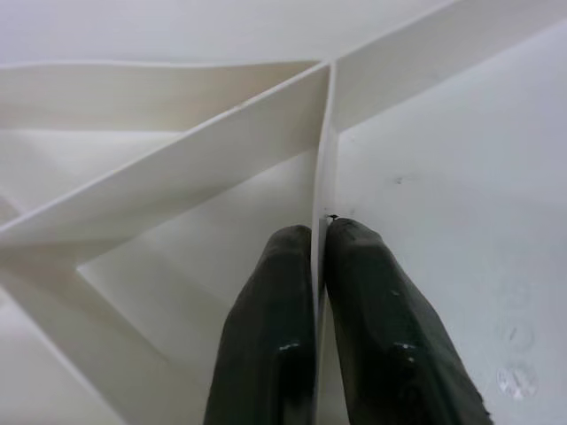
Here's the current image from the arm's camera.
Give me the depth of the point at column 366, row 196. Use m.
Estimated at 0.112 meters.
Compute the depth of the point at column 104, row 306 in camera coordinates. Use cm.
11.5 centimeters from the camera.
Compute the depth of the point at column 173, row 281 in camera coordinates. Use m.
0.116 meters or so.
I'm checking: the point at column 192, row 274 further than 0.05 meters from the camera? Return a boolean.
True
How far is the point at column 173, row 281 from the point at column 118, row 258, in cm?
Straight line: 2.1 centimeters.
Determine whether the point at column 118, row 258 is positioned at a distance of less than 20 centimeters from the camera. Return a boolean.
True
